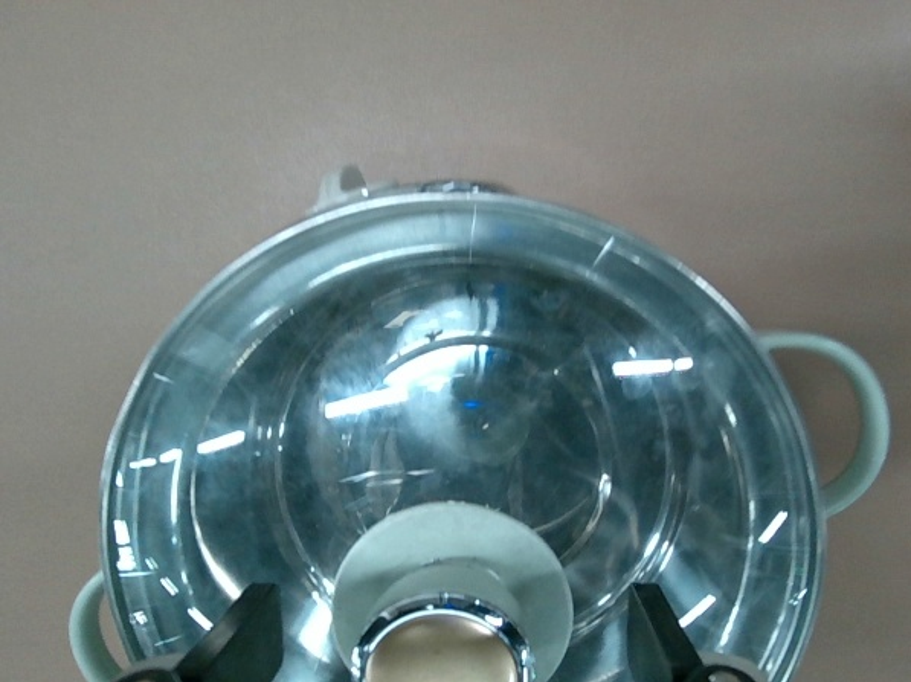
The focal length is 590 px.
the copper-coloured knob @ (444, 672) lateral offset from jaws - 1 millimeter to the left.
fingertips to the lid @ (460, 397) along approach axis - 51 millimeters.
vertical error from the gripper's centerline to the copper-coloured knob @ (444, 672), wrist view - 7 millimeters down.
the copper-coloured knob @ (444, 672) depth value - 140 millimeters.
